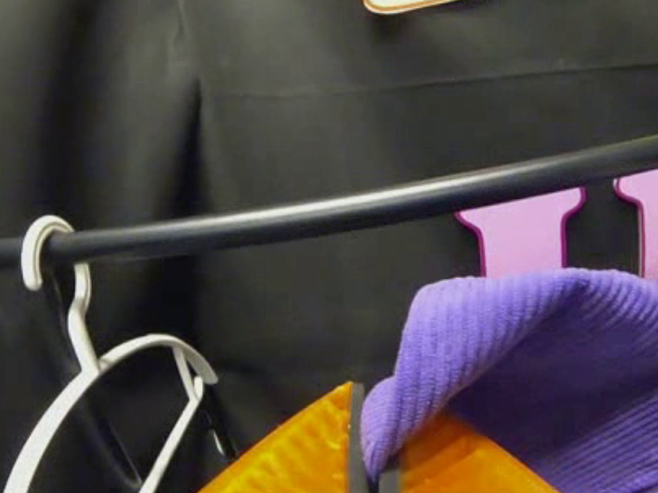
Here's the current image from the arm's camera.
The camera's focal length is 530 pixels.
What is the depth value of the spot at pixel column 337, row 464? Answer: ~108 mm
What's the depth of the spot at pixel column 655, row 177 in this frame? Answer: ~515 mm
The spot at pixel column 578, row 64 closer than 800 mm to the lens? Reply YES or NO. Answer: YES
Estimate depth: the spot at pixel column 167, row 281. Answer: ~547 mm
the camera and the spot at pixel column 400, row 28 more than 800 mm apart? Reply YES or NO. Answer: NO
